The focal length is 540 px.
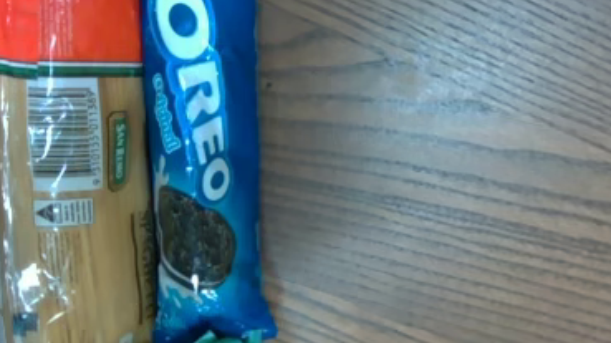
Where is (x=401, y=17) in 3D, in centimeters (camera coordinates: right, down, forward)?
(4.4, -6.9, 24.6)

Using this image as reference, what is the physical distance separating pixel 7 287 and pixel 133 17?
120 millimetres

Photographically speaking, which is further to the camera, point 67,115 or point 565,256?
point 565,256

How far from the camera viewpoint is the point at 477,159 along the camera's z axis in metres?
0.257

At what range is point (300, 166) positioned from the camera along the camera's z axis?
0.261 meters

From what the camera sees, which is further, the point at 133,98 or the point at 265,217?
the point at 265,217

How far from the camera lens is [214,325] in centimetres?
24.5

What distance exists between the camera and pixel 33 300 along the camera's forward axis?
0.727 ft

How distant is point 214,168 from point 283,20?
0.075 m

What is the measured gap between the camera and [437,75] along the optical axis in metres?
0.250

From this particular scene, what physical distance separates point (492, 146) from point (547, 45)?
52 mm

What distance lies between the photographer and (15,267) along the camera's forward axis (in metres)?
0.219

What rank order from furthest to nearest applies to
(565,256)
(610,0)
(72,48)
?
(565,256)
(610,0)
(72,48)

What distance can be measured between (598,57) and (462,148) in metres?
0.075

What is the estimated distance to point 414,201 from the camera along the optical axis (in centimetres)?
26.3

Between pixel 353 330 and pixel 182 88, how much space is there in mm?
150

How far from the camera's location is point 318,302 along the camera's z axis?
27.5 cm

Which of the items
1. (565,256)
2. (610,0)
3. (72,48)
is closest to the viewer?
(72,48)

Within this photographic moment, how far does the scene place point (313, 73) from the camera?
0.252 m

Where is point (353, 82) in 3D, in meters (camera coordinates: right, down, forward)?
(0.023, -0.041, 0.253)

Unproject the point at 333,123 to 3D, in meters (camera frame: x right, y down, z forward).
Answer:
(0.014, -0.022, 0.257)

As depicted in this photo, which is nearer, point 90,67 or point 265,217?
point 90,67

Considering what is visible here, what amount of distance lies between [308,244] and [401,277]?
1.99 inches
